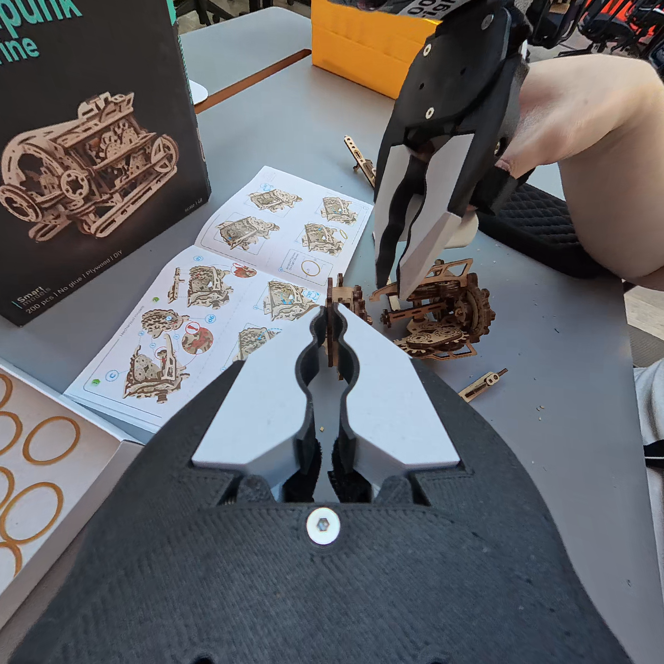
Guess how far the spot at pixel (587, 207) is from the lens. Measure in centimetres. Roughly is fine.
roughly 27 centimetres
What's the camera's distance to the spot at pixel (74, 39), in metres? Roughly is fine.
roughly 0.15 metres
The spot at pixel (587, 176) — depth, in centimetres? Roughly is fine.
roughly 24 centimetres
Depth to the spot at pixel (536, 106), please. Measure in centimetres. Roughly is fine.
roughly 17 centimetres
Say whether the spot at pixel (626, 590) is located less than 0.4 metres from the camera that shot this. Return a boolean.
true
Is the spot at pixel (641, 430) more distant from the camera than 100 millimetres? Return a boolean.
true
